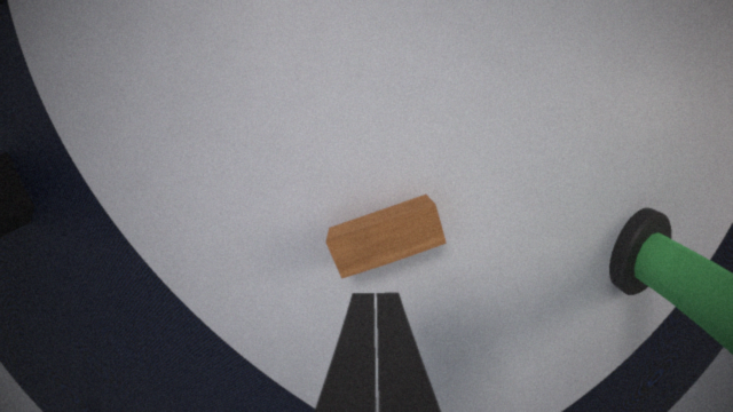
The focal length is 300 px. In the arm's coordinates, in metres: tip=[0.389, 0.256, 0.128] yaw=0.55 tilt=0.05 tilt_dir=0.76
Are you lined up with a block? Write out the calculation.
Block: pixel (385, 236)
Going straight down, the gripper lands at: (365, 208)
Offset right in the picture ≈ 0.011 m
Offset up in the picture ≈ -0.010 m
Picture right, in the arm's axes = (cos(yaw), sin(yaw)) = (cos(0.55), sin(0.55)) = (0.853, 0.523)
Picture up, in the arm's axes = (-sin(yaw), cos(yaw)) = (-0.523, 0.853)
Move = offset right · picture right + offset up · picture up = 0.011 · (0.853, 0.523) + (-0.010) · (-0.523, 0.853) = (0.015, -0.003) m
Goal = tip + move = (0.389, 0.256) + (0.015, -0.003) = (0.404, 0.253) m
Distance to move = √(0.015² + (-0.003)²) = 0.015 m
Lined up (within 0.02 m)? 0.015 < 0.02, so yes
